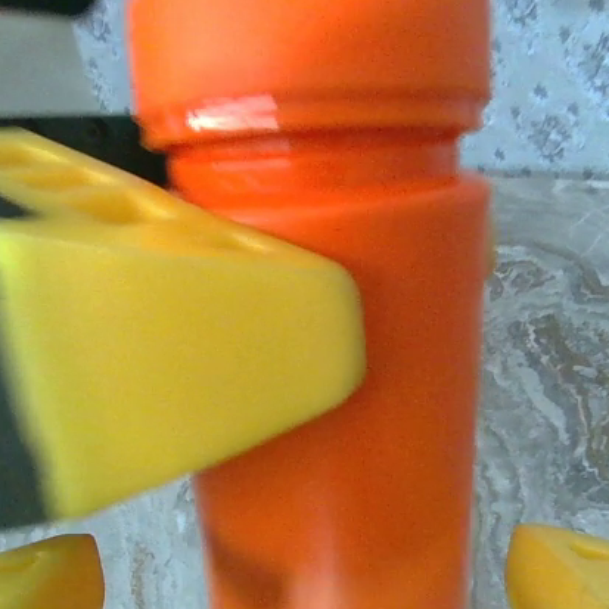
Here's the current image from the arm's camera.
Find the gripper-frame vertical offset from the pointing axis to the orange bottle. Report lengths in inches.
Up: 2.7 inches.
